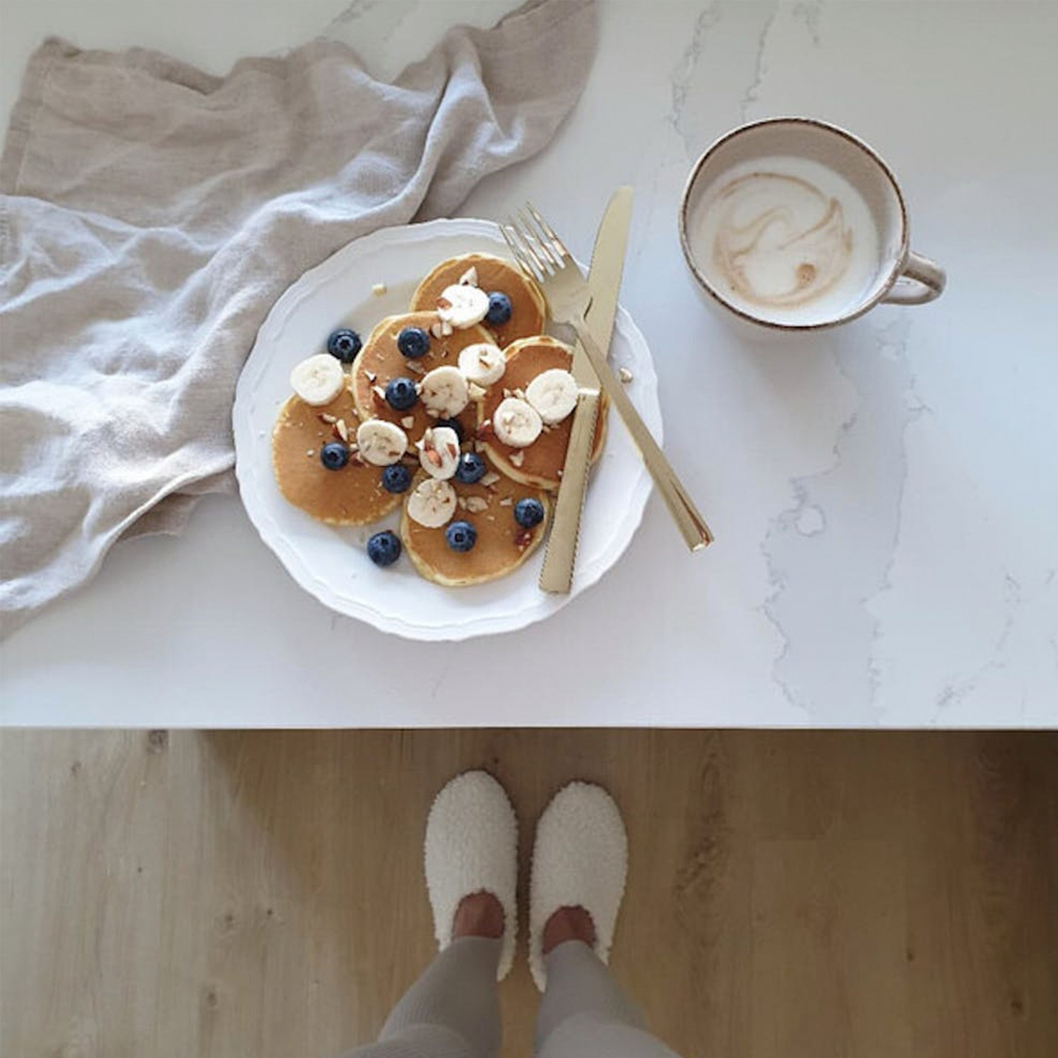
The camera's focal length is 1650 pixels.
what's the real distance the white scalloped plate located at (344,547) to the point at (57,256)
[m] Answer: 0.266 m
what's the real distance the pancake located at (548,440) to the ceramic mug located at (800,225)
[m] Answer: 0.194 m
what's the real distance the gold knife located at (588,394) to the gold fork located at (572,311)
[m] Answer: 0.053 m
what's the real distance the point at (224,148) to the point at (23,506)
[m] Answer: 0.258 m
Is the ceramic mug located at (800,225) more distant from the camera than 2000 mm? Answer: No
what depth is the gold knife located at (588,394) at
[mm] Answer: 953 mm
